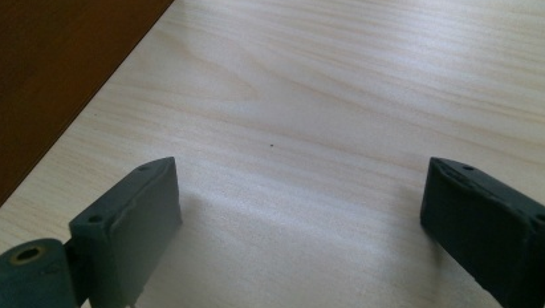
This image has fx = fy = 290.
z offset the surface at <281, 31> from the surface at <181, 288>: 5.8 cm
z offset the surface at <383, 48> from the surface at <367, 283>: 5.1 cm
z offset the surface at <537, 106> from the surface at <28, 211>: 2.1 cm
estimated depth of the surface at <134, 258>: 6.5 cm
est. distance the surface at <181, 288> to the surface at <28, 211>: 6.6 cm
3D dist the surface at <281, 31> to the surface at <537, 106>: 12.5 cm
